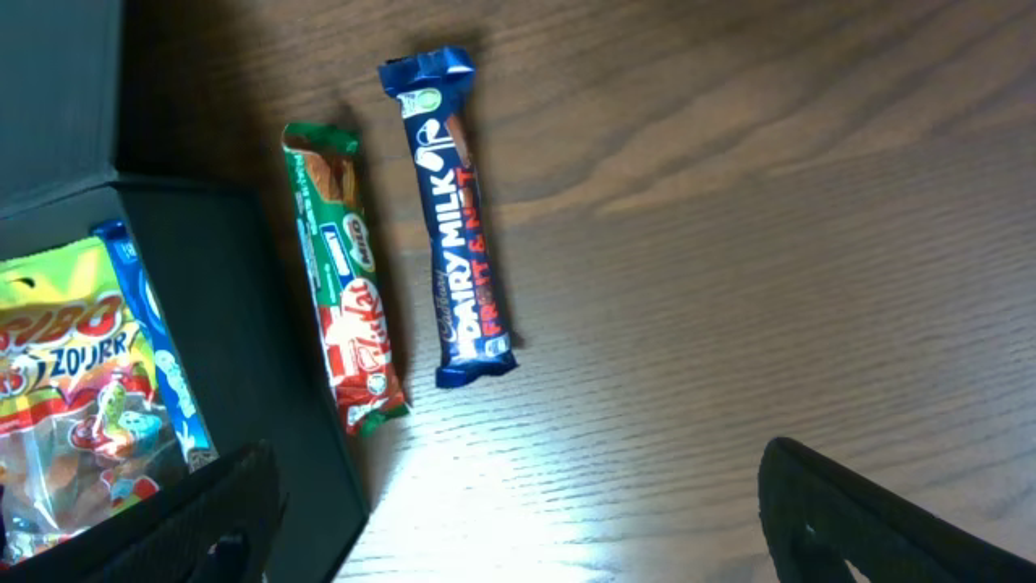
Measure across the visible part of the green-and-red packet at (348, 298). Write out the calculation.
Actual size ≈ 13.6 cm
Edge pixels: (317, 125), (372, 428)
Apparent size = √((372 - 317)² + (428 - 125)²) = 308 px
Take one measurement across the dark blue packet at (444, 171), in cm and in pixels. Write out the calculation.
Actual size ≈ 13.9 cm
Edge pixels: (423, 54), (482, 373)
Apparent size = √((482 - 423)² + (373 - 54)²) = 324 px
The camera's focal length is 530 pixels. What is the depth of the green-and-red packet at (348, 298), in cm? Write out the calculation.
Depth = focal length · actual size / apparent size = 530 · 13.6 / 308 = 23.4 cm
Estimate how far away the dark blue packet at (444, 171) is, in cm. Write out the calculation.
Depth = focal length · actual size / apparent size = 530 · 13.9 / 324 = 22.7 cm
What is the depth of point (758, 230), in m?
0.236
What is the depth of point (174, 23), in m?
0.247
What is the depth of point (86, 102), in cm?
18.9
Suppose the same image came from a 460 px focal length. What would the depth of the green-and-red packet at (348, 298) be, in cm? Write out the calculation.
Depth = focal length · actual size / apparent size = 460 · 13.6 / 308 = 20.3 cm
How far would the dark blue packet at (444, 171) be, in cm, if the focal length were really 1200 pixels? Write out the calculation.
Depth = focal length · actual size / apparent size = 1200 · 13.9 / 324 = 51.5 cm
